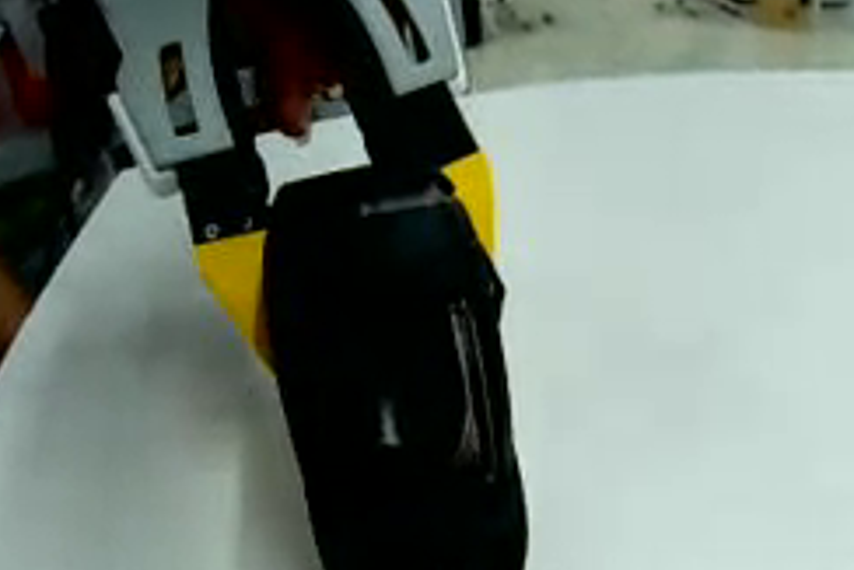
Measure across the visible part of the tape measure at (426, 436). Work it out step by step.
True size ≈ 4.4 cm
Edge pixels: (294, 461), (511, 421)
Size in pixels = √((511 - 294)² + (461 - 421)²) = 221 px
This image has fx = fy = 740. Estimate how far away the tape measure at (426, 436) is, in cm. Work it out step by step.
Distance = focal length × true size / size in pixels = 740 × 4.4 / 221 = 14.7 cm
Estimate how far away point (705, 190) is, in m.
0.322
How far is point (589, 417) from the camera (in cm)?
21.0
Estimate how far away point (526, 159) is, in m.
0.371
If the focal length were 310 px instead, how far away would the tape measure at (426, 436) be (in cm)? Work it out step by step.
Distance = focal length × true size / size in pixels = 310 × 4.4 / 221 = 6.2 cm
